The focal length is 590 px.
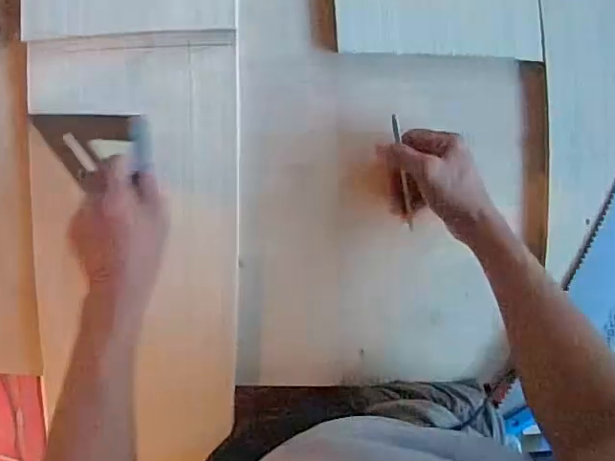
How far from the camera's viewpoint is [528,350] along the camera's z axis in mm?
513

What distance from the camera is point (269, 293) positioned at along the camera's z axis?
700 millimetres

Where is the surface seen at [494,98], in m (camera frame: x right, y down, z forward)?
(0.222, -0.151, 0.650)

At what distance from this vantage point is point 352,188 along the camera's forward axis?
2.193 feet

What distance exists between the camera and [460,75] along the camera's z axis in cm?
64.4

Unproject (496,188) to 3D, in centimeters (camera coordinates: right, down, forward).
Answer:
(22.6, -5.0, 67.2)

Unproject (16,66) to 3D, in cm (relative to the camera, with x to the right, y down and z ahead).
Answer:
(-33.9, -20.4, 62.7)

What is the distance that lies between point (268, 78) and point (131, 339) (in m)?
0.32

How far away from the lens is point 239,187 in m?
0.67

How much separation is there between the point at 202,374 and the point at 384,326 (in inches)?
9.10

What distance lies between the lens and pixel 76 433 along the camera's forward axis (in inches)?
17.56

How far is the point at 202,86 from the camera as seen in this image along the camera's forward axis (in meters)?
0.64

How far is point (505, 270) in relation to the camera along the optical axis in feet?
1.83

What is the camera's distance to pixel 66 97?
2.060ft
